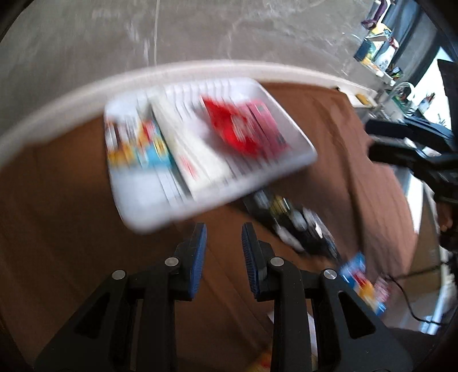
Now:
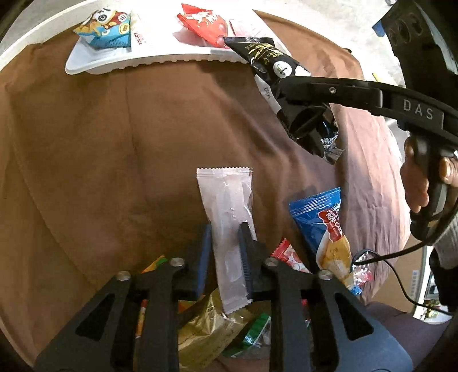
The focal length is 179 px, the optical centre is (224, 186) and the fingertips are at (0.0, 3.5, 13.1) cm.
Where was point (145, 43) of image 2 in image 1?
[199, 177]
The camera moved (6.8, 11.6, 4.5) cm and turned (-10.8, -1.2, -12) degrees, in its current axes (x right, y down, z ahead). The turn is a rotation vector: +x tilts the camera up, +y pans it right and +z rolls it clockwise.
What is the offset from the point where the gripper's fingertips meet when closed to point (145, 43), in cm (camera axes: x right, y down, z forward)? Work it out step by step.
In image 1: (199, 177)
Lens distortion: too large to triangulate
Depth by eye ~ 15.8 cm
Right of the camera ~ -10.1 cm
Down from the camera ~ -18.5 cm
From the fingertips = (right, down, depth) - fingertips = (-10.1, -18.5, 15.8) - (0.0, 3.5, 13.1) = (-10.1, -22.0, 2.7) cm
Would the fingertips close on that exact spot? no
